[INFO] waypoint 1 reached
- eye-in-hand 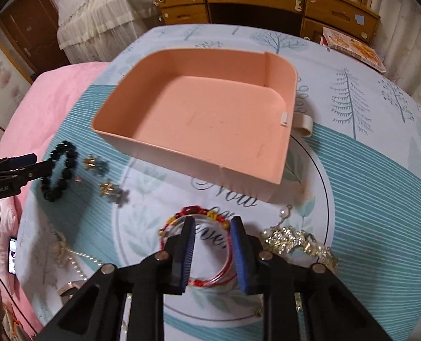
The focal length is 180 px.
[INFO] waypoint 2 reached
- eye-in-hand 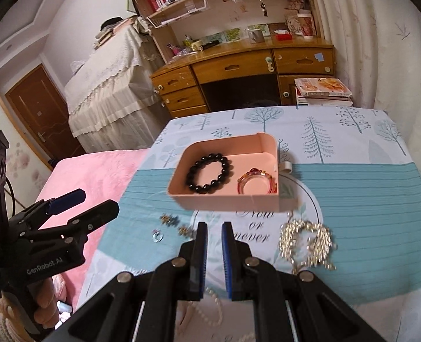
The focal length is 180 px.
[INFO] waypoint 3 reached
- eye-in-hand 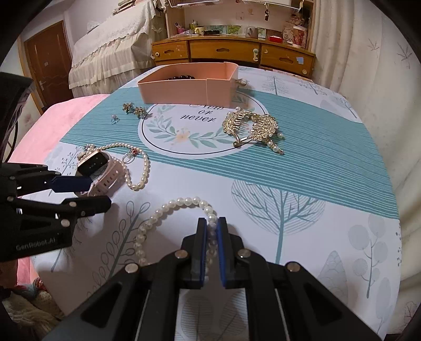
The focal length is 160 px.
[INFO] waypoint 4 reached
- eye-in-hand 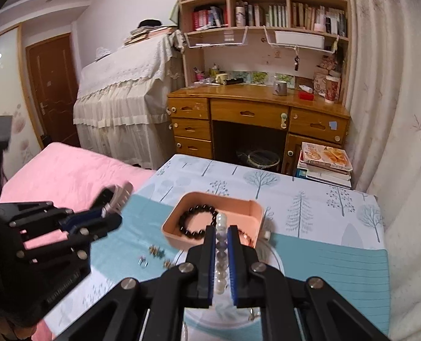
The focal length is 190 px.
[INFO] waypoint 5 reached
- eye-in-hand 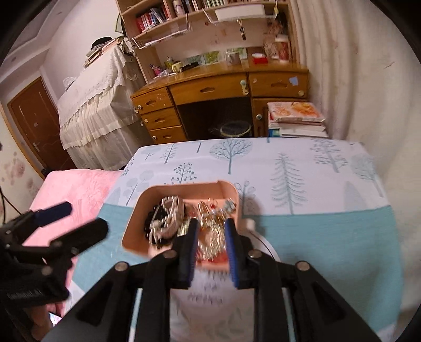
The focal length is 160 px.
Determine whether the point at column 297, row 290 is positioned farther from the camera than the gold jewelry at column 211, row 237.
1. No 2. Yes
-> 1
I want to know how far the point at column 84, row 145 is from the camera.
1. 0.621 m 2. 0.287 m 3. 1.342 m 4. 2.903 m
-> 3
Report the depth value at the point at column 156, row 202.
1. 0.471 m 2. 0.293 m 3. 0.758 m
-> 2
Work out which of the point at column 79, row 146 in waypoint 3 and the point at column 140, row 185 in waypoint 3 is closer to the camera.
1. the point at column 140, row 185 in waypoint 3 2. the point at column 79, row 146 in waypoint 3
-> 1
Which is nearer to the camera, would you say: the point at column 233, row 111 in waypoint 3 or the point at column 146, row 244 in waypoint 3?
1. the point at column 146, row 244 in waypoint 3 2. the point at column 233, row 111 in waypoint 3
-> 1
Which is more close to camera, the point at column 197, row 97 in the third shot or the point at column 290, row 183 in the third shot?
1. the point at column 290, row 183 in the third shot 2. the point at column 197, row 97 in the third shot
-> 1
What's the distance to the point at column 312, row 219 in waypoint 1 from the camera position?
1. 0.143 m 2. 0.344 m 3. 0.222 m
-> 1
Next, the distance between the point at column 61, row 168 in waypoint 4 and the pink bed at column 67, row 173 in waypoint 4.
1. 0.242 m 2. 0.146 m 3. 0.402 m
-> 2
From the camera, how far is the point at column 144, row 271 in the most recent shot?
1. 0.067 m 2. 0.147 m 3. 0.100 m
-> 1
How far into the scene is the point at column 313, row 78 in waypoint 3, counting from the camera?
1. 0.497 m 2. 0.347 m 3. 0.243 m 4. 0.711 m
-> 4
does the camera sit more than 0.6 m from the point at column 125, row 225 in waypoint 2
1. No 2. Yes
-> 1
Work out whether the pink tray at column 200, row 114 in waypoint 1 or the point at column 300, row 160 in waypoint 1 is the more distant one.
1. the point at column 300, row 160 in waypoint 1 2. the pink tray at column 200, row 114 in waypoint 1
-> 2
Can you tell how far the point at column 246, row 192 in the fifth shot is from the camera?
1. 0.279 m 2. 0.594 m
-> 1
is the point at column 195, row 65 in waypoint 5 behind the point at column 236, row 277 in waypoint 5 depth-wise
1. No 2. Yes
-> 2
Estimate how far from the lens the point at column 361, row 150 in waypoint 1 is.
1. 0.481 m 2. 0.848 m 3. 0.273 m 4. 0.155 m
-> 4
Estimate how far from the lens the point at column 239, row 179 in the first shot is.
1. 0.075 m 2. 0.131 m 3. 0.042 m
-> 2
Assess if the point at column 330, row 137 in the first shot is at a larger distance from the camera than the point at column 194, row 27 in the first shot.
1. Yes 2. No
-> 2
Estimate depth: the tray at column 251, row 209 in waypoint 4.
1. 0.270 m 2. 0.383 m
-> 2
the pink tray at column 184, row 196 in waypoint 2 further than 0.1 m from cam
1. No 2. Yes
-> 2
